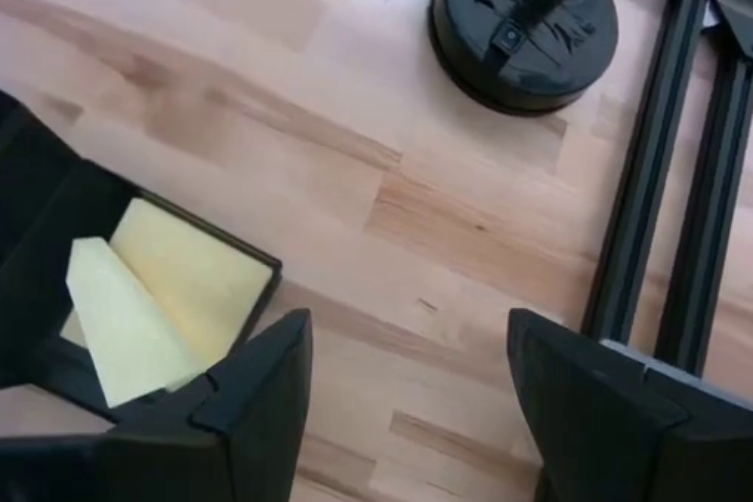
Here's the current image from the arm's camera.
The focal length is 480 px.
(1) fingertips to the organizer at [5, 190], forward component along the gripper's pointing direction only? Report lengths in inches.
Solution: around 3.1 in
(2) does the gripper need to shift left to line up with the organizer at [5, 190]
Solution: yes
